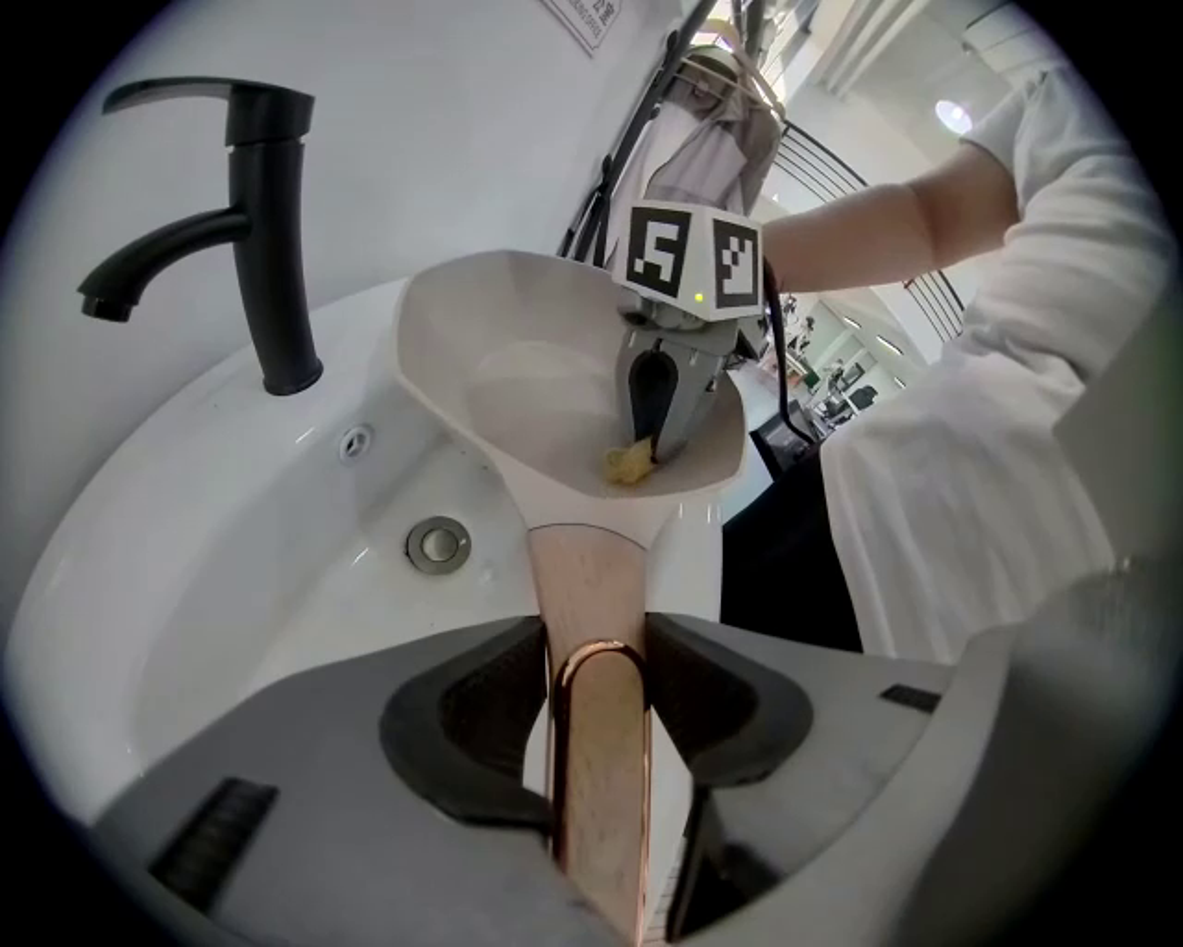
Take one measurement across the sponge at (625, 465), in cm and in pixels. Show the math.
Physical span ≈ 4.1 cm
Edges: (605, 472), (650, 458)
Span in the image = √((650 − 605)² + (472 − 458)²) = 47 px
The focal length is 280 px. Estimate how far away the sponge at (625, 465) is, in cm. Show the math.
Distance = focal length × physical span ÷ span in the image = 280 × 4.1 ÷ 47 = 24.4 cm
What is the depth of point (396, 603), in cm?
19.8
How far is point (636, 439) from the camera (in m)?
0.248
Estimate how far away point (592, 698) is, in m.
0.075
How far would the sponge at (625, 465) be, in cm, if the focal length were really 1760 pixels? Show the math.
Distance = focal length × physical span ÷ span in the image = 1760 × 4.1 ÷ 47 = 153.5 cm
